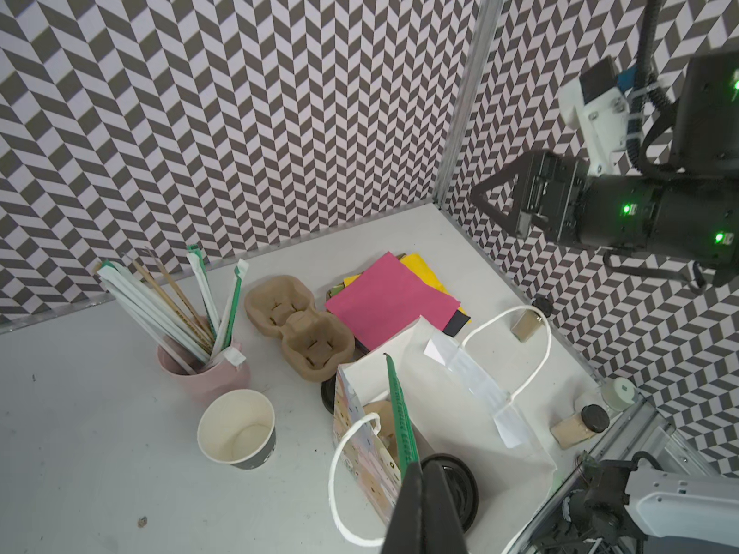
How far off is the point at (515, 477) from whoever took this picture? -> around 32.0 cm
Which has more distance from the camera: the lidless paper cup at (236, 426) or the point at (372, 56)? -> the point at (372, 56)
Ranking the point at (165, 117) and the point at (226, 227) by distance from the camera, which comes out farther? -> the point at (226, 227)
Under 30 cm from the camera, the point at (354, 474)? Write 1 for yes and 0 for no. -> 0
